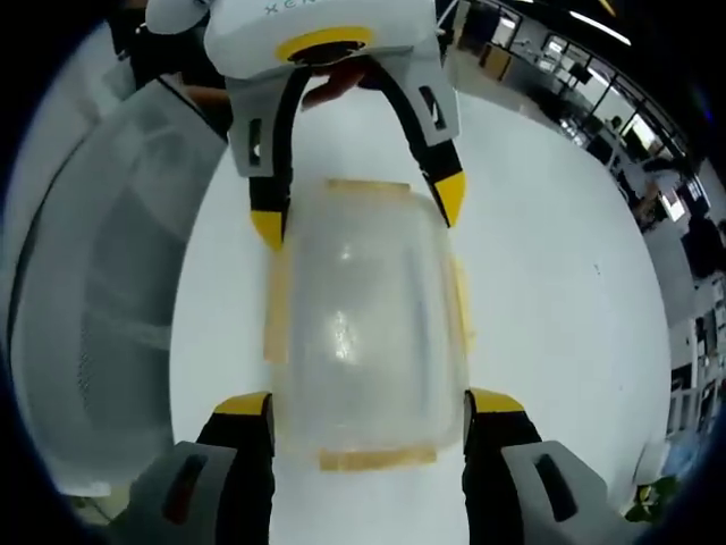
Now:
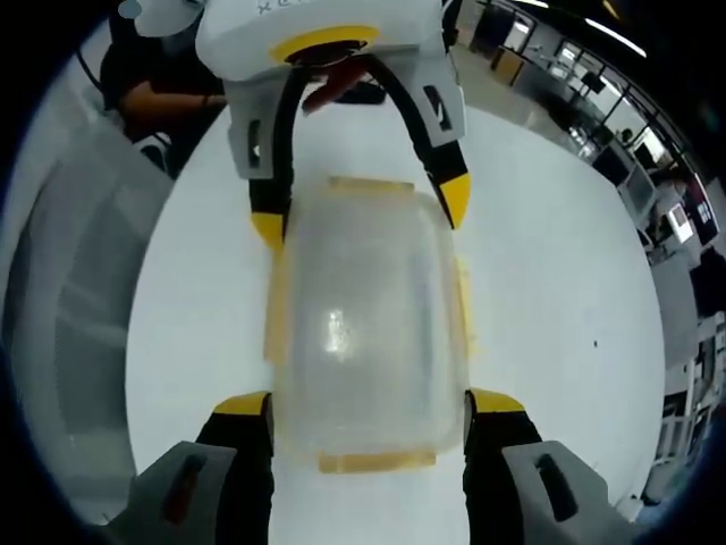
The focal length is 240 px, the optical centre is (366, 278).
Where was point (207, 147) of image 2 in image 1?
hidden
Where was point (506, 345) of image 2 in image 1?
[528, 255]
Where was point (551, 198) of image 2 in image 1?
[544, 163]
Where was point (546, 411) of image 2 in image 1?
[570, 315]
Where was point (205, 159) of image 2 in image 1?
hidden
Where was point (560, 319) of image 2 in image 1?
[565, 246]
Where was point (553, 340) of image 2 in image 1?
[562, 259]
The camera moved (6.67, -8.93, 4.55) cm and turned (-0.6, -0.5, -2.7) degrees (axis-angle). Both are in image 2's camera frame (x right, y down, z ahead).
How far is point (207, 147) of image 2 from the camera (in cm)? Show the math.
Same point in image 1: hidden, so can't triangulate
Depth by eye ≈ 25.7 cm
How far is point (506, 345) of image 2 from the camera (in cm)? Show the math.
Same point in image 1: (528, 255)
Lens distortion: too large to triangulate
Depth by eye ≈ 20.4 cm
